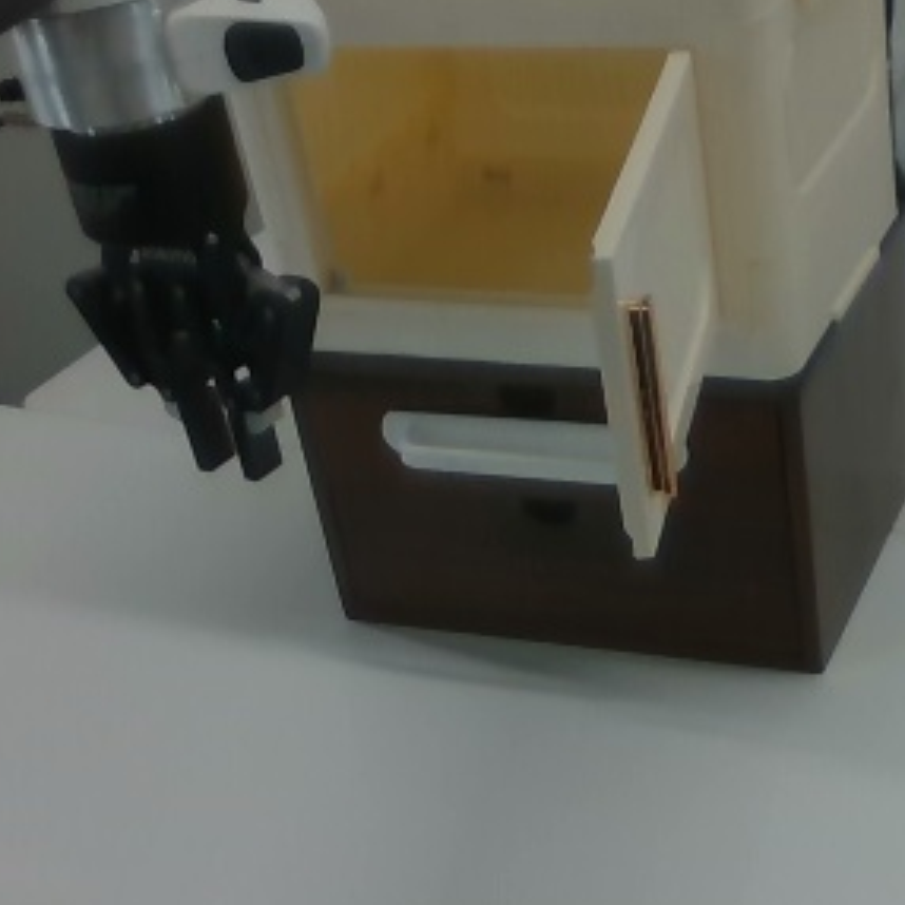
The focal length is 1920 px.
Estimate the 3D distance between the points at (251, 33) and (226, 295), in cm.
11.6
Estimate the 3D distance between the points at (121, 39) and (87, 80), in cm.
2.3
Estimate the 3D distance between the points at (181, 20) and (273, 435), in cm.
19.8
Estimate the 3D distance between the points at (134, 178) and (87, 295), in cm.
10.3
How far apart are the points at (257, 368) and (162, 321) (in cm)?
5.6
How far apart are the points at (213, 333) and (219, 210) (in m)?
0.06
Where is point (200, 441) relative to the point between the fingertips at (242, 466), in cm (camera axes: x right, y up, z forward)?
-1.9, 1.2, -0.5
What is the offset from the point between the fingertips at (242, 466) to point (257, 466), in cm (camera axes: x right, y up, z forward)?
1.1, -0.1, -2.0
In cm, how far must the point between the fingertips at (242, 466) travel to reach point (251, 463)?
2.4
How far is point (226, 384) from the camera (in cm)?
88.1
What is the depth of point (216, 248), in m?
0.84
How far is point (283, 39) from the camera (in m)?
0.80
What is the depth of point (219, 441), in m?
0.93
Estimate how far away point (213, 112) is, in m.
0.83
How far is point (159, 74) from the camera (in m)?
0.79
